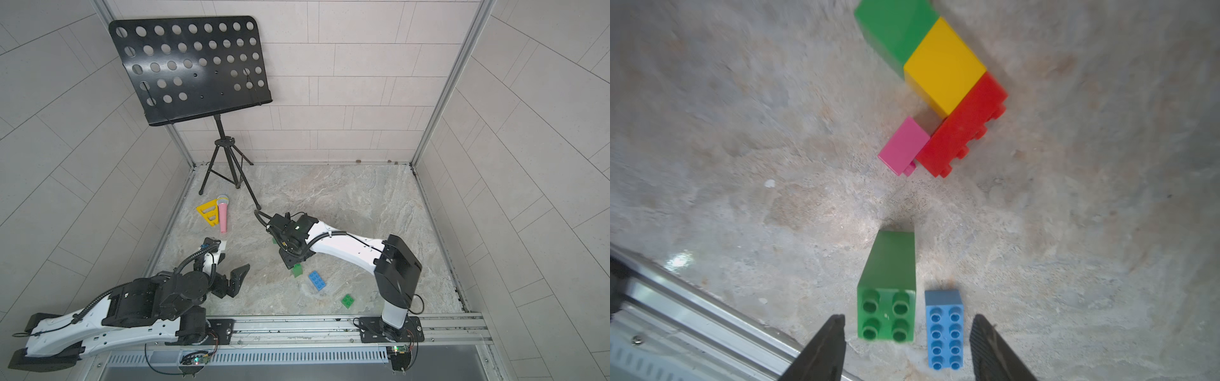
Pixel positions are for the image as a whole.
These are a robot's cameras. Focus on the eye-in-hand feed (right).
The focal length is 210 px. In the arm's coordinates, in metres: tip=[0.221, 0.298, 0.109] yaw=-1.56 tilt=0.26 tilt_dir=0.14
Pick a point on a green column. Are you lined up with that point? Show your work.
Green column: at (889, 264)
Going straight down, the gripper lands at: (909, 294)
Offset right in the image ≈ -0.013 m
Offset up in the image ≈ 0.004 m
Image right, in the arm's axes = (cos(yaw), sin(yaw)) = (cos(-1.56), sin(-1.56)) = (0.011, -1.000)
Image up, in the arm's axes = (-sin(yaw), cos(yaw)) = (1.000, 0.011)
Move = offset right × image right + offset up × image up = -0.013 × (0.011, -1.000) + 0.004 × (1.000, 0.011) = (0.004, 0.013) m
Target = tip + move = (0.221, 0.298) + (0.004, 0.013) = (0.225, 0.311) m
Distance to move = √(0.004² + 0.013²) = 0.014 m
Lined up (within 0.02 m)? 0.014 < 0.02, so yes
